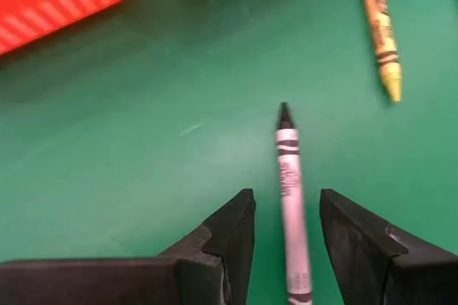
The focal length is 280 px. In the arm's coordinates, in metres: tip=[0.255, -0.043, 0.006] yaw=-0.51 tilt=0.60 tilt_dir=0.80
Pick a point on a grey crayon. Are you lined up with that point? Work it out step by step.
Grey crayon: at (288, 203)
Where the gripper would land if lowered straight down: (284, 203)
Gap right in the image: about 0.001 m
Gap up in the image: about 0.000 m
Image right, in the arm's axes = (cos(yaw), sin(yaw)) = (cos(-0.51), sin(-0.51)) = (0.873, -0.488)
Image up, in the arm's axes = (-sin(yaw), cos(yaw)) = (0.488, 0.873)
Move = gap right * image right + gap up * image up = 0.001 * (0.873, -0.488) + 0.000 * (0.488, 0.873) = (0.001, 0.000) m
New position = tip + move = (0.255, -0.043) + (0.001, 0.000) = (0.256, -0.043) m
Length of the move = sqrt(0.001^2 + 0.000^2) = 0.001 m
Lined up (within 0.02 m)? 0.001 < 0.02, so yes
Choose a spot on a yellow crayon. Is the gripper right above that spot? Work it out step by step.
Yellow crayon: at (384, 47)
Where the gripper would land if lowered straight down: (284, 203)
Gap right in the image: about 0.048 m
Gap up in the image: about 0.072 m
Image right, in the arm's axes = (cos(yaw), sin(yaw)) = (cos(-0.51), sin(-0.51)) = (0.873, -0.488)
Image up, in the arm's axes = (-sin(yaw), cos(yaw)) = (0.488, 0.873)
Move = gap right * image right + gap up * image up = 0.048 * (0.873, -0.488) + 0.072 * (0.488, 0.873) = (0.077, 0.039) m
New position = tip + move = (0.255, -0.043) + (0.077, 0.039) = (0.332, -0.004) m
Length of the move = sqrt(0.077^2 + 0.039^2) = 0.086 m
Lined up (within 0.02 m)? 0.086 >= 0.02, so no
